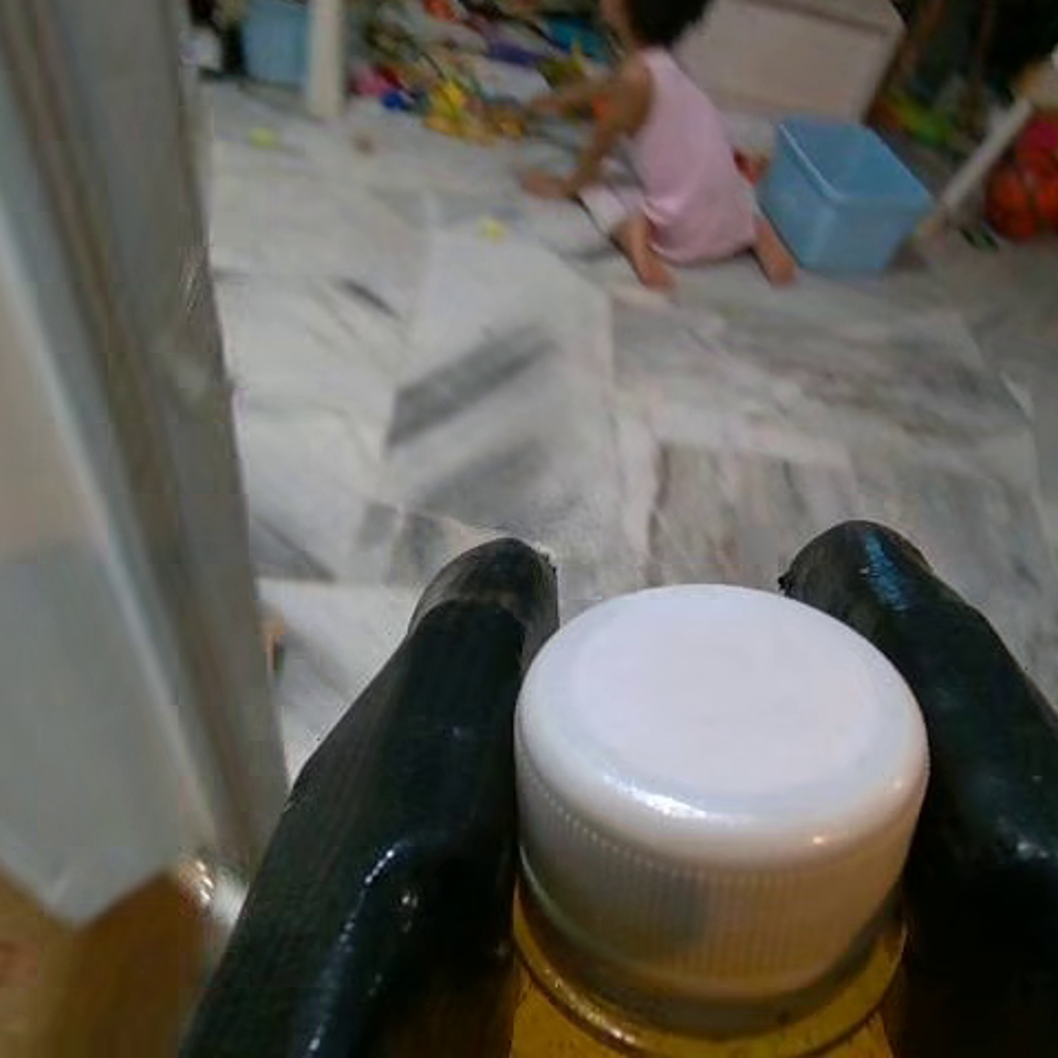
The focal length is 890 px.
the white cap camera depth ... 59 mm.
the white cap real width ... 27 mm.
